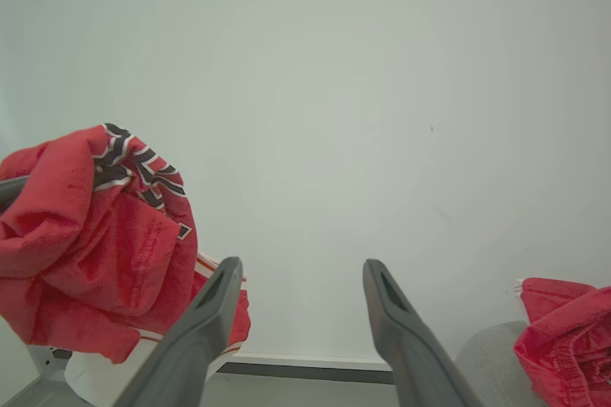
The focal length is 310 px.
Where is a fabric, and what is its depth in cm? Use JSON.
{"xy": [81, 262], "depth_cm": 16.5}
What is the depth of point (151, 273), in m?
0.19
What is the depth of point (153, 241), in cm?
19.4
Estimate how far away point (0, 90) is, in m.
0.72
